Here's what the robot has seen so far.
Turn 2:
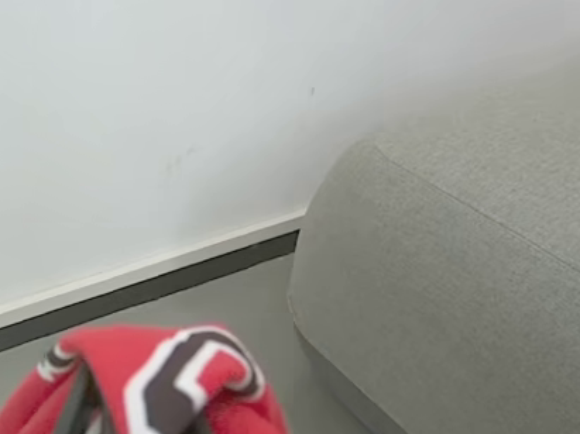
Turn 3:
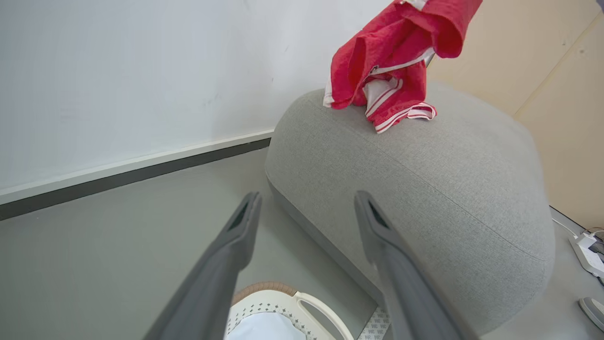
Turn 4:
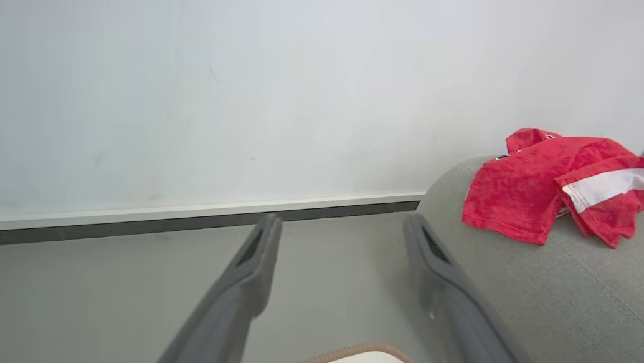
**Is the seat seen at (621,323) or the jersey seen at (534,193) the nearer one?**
seat

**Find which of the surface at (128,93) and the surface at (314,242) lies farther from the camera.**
surface at (314,242)

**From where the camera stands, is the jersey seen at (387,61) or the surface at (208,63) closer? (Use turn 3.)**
jersey seen at (387,61)

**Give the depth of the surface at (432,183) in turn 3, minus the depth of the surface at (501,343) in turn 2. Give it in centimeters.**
-22.1

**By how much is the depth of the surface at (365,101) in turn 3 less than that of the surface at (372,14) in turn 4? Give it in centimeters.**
14.8

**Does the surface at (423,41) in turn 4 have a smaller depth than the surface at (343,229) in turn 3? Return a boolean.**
False

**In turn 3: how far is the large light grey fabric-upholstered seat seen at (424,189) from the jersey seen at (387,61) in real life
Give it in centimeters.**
22.6

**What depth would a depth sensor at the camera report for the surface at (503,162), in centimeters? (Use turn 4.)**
47.2

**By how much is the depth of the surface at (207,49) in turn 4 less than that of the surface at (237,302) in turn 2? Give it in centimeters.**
44.6

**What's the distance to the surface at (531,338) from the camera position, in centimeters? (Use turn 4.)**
40.6

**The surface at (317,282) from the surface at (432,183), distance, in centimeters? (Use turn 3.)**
33.0

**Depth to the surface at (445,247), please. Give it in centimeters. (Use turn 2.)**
62.0

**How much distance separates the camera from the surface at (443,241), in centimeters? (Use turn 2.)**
62.2

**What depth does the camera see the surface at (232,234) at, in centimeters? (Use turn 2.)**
99.9

